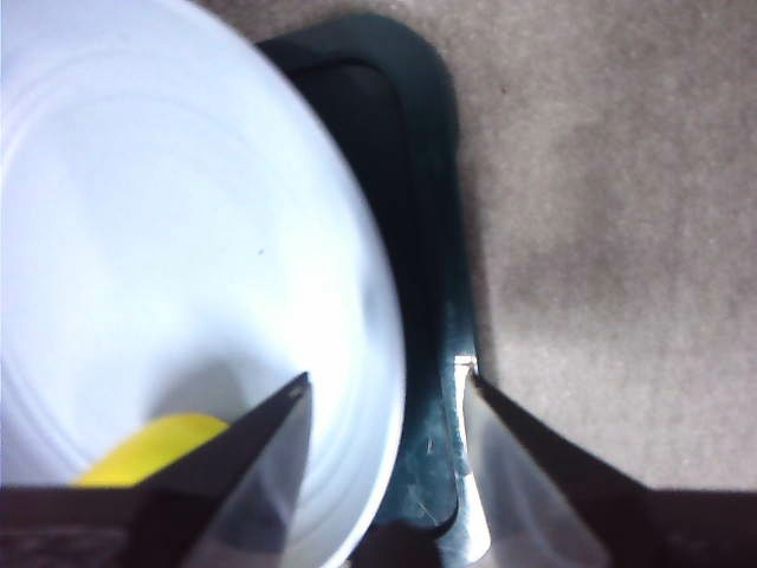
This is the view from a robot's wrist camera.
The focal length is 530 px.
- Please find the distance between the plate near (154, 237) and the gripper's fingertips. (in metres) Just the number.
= 0.103
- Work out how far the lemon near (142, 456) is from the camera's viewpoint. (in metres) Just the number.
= 0.148
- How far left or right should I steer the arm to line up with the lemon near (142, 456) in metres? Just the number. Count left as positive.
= 0.068
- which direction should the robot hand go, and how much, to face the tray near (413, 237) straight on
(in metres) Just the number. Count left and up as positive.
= (-0.006, 0.030)
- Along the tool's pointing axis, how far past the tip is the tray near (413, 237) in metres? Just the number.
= 0.040
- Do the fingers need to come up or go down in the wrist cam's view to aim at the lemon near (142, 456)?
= down
